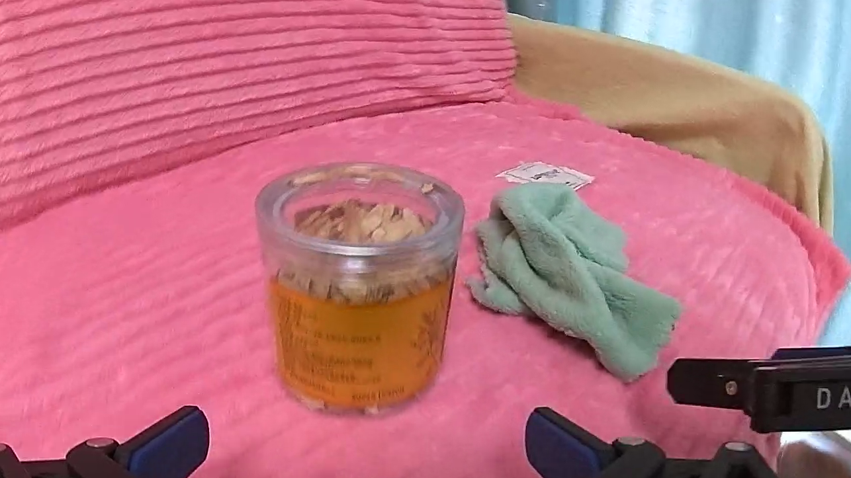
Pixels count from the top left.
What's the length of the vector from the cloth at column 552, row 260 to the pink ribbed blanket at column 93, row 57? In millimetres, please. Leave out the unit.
400
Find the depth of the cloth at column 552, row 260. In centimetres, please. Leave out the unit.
26.0
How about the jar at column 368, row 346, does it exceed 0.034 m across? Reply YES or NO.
YES
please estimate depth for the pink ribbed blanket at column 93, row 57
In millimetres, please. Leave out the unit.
344
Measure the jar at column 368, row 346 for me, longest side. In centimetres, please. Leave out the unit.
11.2
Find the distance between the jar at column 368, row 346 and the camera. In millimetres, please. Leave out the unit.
195
